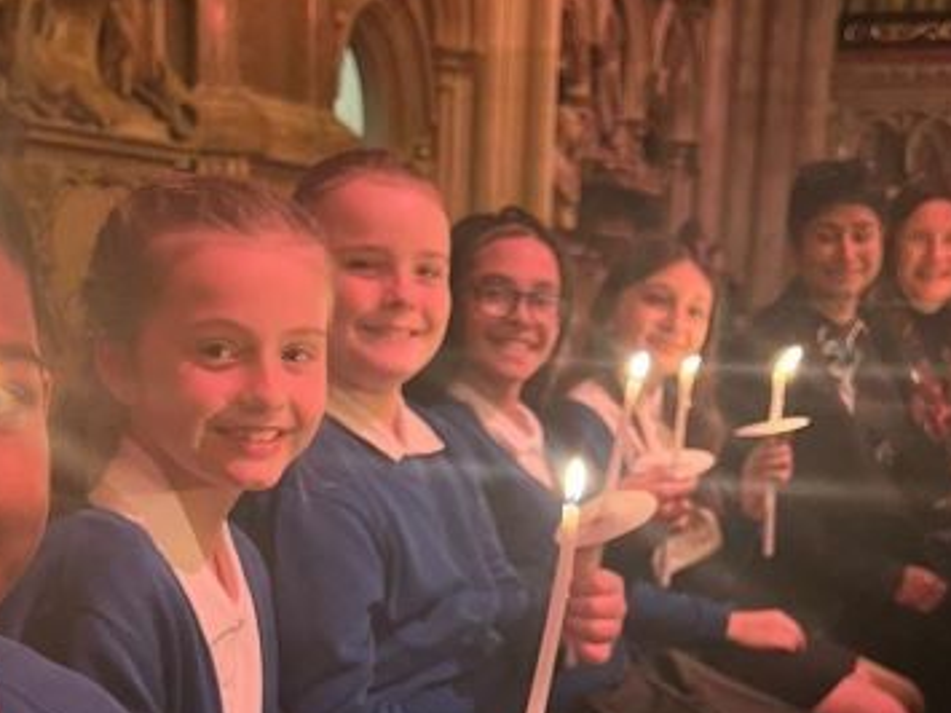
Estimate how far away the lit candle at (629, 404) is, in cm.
176.5
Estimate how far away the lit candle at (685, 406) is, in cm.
207.4
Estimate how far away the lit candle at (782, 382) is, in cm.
229.5
